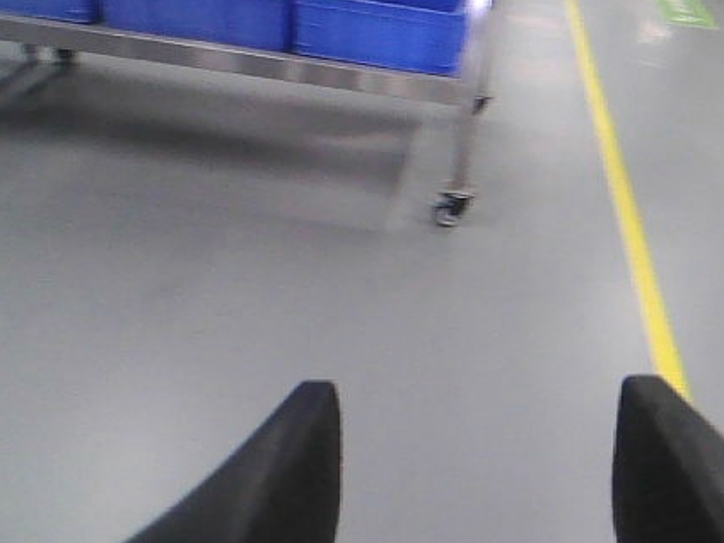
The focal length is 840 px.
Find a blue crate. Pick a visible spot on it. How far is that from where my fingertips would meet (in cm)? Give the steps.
Where the fingertips would meet: at (484, 433), depth: about 12.0 cm
Blue crate: at (359, 14), depth: about 204.6 cm
Forward = object depth - fingertip depth = 204.6 - 12.0 = 192.6 cm
Right of the fingertips: about -29.9 cm
Down from the fingertips: about -53.5 cm
Straight-line distance = sqrt(forward^2 + right^2 + down^2) = sqrt(192.6^2 + (-29.9)^2 + (-53.5)^2) = 202.1 cm
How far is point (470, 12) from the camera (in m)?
2.016
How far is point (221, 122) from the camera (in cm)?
261.4
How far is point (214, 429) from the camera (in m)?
1.487
